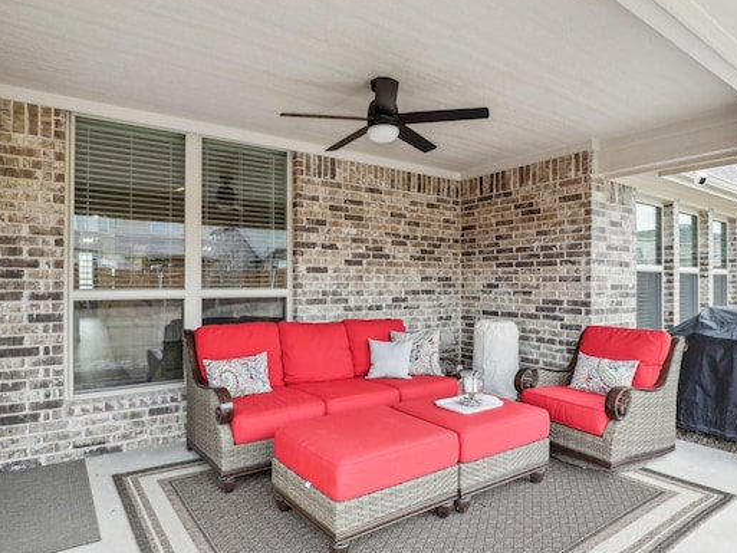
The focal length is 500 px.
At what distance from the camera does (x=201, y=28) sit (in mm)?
2665

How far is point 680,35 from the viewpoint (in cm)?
218

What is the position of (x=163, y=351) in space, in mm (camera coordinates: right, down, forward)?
(-1724, 625, 4119)

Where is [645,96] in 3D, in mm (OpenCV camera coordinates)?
(1998, -1297, 3640)

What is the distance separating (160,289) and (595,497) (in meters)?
3.51

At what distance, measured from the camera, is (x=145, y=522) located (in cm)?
272

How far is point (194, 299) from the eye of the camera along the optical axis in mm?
4249

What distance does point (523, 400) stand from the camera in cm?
398

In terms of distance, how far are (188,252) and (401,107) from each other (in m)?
2.14

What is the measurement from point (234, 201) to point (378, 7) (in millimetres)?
2512

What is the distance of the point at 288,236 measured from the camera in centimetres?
483

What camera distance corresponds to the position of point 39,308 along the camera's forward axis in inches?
139

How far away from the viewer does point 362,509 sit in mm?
2435

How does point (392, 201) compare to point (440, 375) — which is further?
point (392, 201)

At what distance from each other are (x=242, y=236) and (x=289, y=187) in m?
0.70

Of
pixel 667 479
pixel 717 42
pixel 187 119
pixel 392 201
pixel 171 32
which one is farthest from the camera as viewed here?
pixel 392 201

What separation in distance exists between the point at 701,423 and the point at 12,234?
558cm

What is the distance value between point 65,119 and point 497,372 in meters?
4.40

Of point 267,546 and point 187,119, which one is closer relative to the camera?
point 267,546

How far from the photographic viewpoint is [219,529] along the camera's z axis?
2651mm

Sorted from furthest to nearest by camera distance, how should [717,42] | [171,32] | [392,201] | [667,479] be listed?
[392,201] → [667,479] → [171,32] → [717,42]

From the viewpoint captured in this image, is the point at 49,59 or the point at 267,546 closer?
the point at 267,546

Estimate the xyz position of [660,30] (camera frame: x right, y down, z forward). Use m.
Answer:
(1.24, -1.05, 2.15)
